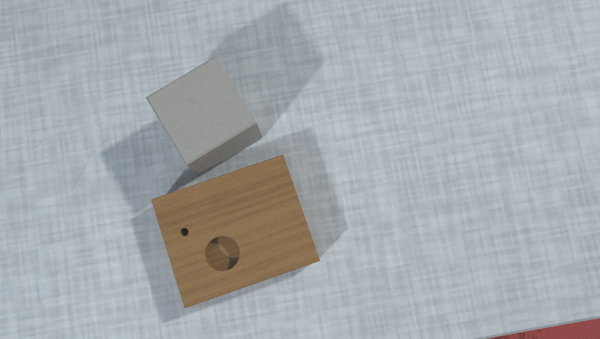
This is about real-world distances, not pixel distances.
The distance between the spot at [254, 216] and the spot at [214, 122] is 2.6 in.
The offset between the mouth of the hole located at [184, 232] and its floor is 0.4 in.
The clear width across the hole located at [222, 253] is 0.9 in.
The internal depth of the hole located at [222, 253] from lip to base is 0.3 in.
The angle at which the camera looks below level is 83°.
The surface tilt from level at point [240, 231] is 0°.
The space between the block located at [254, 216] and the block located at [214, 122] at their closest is 0.3 in.
